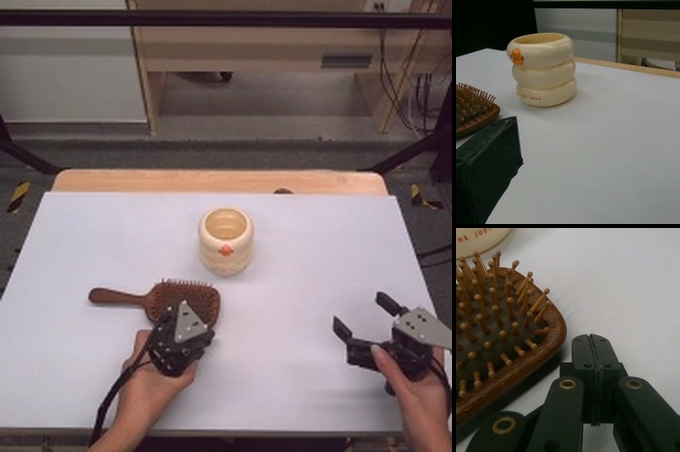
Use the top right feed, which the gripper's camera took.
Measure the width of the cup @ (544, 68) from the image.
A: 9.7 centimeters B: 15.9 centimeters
A
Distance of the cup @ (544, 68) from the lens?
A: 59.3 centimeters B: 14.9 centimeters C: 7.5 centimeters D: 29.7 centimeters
D
